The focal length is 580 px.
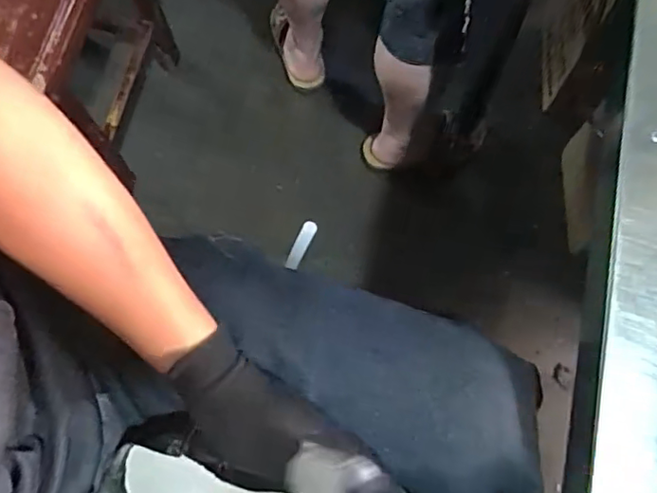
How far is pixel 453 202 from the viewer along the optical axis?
1.165m

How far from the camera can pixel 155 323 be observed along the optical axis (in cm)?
33.0

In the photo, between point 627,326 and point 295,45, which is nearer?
point 627,326

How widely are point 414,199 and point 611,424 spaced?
832 millimetres

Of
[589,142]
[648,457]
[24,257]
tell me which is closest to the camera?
[24,257]

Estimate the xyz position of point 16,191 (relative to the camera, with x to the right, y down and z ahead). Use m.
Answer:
(-0.170, -0.030, 0.305)

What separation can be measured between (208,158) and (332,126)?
0.297 m

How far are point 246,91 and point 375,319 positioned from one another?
99.6cm

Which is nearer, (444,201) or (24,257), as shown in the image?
(24,257)

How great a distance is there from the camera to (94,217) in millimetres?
322

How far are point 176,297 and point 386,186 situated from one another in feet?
2.962

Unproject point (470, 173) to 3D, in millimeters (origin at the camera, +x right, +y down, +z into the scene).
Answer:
(281, -144, 1154)

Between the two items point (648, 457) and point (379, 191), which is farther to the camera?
point (379, 191)

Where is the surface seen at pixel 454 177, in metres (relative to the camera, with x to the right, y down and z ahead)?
(0.251, -0.137, 1.163)

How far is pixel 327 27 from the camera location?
106.5 cm

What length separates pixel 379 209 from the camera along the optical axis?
47.29 inches

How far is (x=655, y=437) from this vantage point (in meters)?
0.372

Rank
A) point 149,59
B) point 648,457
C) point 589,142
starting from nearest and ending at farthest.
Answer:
point 648,457 → point 589,142 → point 149,59

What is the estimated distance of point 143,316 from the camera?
330 millimetres

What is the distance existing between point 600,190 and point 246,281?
81.4 cm

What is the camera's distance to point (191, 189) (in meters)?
1.291

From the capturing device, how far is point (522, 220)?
43.74 inches

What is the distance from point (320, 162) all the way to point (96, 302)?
0.944 metres
